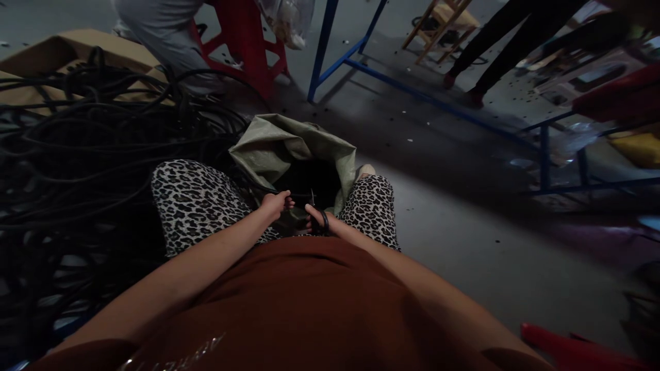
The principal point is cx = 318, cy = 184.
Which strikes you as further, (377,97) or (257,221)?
(377,97)

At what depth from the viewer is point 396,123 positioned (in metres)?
1.121

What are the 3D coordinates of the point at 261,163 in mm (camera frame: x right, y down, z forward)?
(-194, -93, 551)

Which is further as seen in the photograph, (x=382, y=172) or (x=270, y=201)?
(x=382, y=172)

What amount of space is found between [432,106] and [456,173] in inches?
28.18

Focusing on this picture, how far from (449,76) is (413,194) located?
1.383 meters

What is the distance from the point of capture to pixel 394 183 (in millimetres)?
980

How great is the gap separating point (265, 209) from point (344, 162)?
1.133 ft

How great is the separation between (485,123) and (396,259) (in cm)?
178.4

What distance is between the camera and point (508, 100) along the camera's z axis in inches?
57.35

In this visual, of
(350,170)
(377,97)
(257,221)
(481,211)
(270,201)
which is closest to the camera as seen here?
(257,221)

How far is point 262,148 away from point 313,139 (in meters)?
0.175

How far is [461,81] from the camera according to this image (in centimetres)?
131.8

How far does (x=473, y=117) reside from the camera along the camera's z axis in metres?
1.298

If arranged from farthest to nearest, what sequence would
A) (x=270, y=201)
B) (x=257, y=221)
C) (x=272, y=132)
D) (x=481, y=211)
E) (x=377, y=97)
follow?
1. (x=377, y=97)
2. (x=481, y=211)
3. (x=272, y=132)
4. (x=270, y=201)
5. (x=257, y=221)

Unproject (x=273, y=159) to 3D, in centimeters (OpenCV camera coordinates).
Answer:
(-16.0, -11.4, 57.4)

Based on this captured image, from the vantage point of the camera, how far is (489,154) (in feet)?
3.953

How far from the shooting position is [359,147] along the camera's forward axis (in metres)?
1.008

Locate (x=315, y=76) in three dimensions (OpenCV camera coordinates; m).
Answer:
(-0.019, -0.752, 0.855)

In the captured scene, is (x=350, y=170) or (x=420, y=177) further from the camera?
(x=420, y=177)

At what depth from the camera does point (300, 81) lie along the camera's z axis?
3.558 feet

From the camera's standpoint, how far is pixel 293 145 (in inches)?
21.23

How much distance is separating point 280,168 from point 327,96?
879 millimetres
